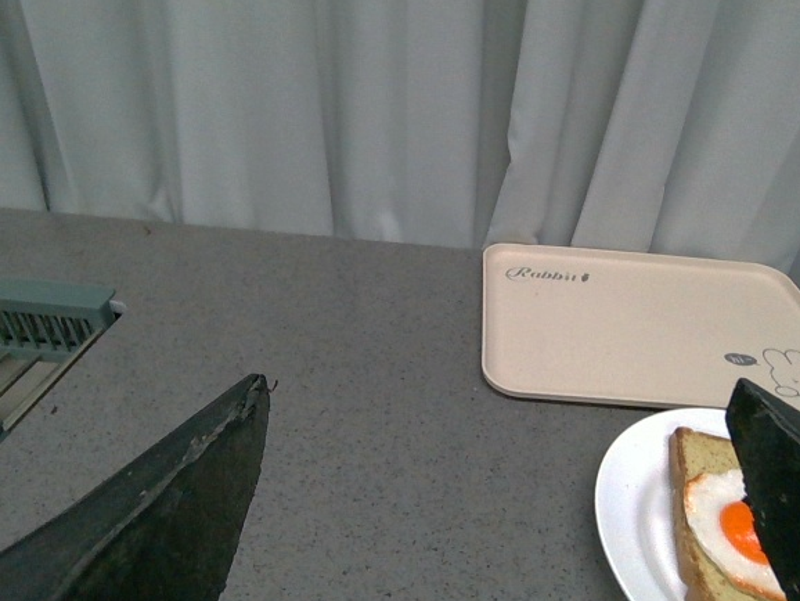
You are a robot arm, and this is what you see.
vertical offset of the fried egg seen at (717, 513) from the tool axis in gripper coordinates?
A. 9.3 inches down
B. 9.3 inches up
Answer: A
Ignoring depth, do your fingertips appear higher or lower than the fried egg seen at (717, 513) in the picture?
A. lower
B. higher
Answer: B
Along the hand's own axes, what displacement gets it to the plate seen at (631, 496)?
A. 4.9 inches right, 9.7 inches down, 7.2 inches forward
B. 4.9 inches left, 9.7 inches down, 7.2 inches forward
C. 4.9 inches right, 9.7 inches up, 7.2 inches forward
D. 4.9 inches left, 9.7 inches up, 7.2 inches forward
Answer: A
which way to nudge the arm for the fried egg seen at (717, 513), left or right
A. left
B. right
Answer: B
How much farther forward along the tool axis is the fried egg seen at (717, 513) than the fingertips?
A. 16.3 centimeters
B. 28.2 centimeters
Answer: A
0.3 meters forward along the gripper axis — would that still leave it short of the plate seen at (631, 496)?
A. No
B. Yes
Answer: A
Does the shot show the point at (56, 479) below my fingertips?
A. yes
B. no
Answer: A
